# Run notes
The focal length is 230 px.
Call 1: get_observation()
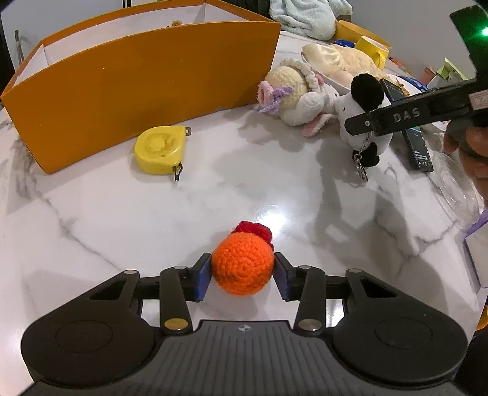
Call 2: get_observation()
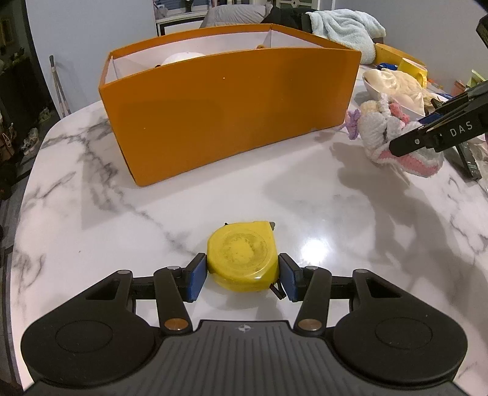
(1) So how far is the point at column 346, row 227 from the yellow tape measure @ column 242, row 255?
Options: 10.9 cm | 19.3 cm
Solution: 10.9 cm
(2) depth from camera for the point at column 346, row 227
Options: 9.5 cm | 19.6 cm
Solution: 19.6 cm
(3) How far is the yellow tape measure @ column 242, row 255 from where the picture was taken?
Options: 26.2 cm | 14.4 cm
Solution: 14.4 cm
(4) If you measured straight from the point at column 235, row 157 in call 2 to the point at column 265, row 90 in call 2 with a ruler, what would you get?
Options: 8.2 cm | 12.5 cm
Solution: 8.2 cm
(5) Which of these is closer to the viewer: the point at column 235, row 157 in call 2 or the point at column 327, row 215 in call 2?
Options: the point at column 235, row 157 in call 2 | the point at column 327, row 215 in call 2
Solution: the point at column 327, row 215 in call 2
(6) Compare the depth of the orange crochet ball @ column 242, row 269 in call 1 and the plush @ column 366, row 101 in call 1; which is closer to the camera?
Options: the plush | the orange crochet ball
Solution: the orange crochet ball
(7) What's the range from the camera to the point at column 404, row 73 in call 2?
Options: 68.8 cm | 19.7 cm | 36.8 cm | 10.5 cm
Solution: 36.8 cm
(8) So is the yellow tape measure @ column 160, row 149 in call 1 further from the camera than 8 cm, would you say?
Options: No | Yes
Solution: Yes
